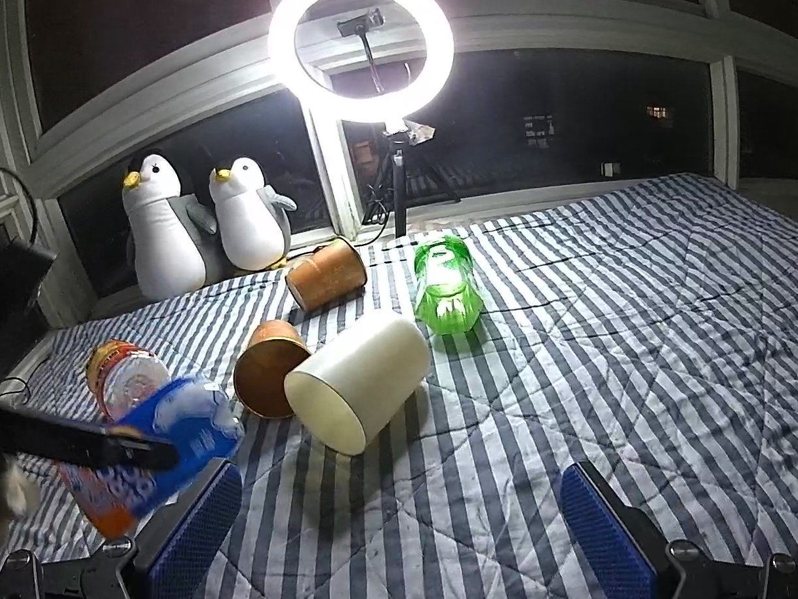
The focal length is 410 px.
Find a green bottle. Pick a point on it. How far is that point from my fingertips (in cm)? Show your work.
Where the fingertips would meet: pixel (403, 459), depth ≈ 12.9 cm
Green bottle: pixel (450, 303), depth ≈ 37.7 cm
Forward = object depth − fingertip depth = 37.7 − 12.9 = 24.8 cm
Right of the fingertips ≈ 4.6 cm
Down from the fingertips ≈ -7.8 cm
Straight-line distance = √(forward² + right² + down²) = √(24.8² + 4.6² + (-7.8)²) = 26.4 cm
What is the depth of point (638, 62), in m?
0.579
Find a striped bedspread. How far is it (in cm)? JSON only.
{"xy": [665, 329], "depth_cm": 32.8}
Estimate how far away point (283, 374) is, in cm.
33.2
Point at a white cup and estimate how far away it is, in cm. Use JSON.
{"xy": [359, 380], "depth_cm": 26.8}
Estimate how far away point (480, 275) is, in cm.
49.2
